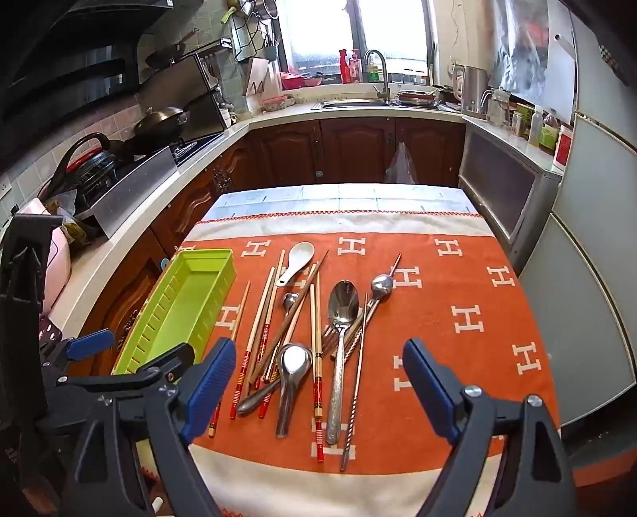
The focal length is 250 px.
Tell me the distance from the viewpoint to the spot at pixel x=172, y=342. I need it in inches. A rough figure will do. 12
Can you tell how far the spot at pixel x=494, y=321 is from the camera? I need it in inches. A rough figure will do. 11
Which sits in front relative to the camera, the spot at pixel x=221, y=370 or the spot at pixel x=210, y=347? spot at pixel x=221, y=370
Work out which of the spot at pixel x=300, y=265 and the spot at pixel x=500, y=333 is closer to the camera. spot at pixel x=500, y=333
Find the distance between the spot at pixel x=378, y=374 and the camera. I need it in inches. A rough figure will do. 10
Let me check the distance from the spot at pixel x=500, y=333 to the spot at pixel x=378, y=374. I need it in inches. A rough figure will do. 7
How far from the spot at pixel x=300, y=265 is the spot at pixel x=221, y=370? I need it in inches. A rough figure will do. 11
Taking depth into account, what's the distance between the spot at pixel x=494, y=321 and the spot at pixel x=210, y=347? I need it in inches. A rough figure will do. 16
